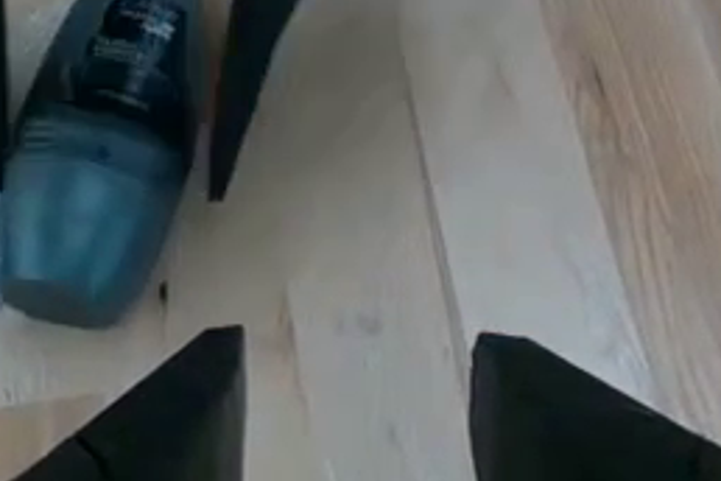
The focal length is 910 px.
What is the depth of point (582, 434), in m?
0.076
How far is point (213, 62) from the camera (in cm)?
27.4
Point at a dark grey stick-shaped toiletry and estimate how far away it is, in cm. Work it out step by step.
Pixel: (93, 158)
Edge pixels: (19, 114), (189, 170)
Apparent span = sqrt((189 - 19)**2 + (170 - 114)**2) = 179 px
Physical span ~ 4.5 cm
Depth = focal length * physical span / apparent span = 910 * 4.5 / 179 = 22.9 cm
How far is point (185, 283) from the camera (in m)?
0.246
